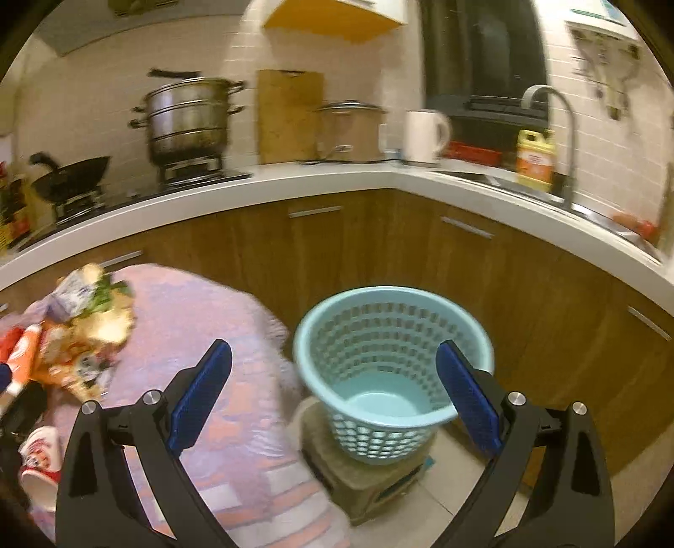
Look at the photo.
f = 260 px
Q: distance between the basket located at (391,371) and the surface at (182,274)? Tell me briefly. Answer: From the basket located at (391,371) to the surface at (182,274) it is 43.9 centimeters.
Distance of the basket located at (391,371) from the lens? Tell me briefly. Answer: The basket located at (391,371) has a depth from the camera of 50.8 centimeters.
Tell me the distance between the surface at (328,468) and the surface at (150,328). Tell me briefly. Answer: distance from the surface at (328,468) to the surface at (150,328) is roughly 38.9 centimeters
The surface at (150,328) is less than 58 centimeters from camera, true? Reply YES or NO. Answer: YES
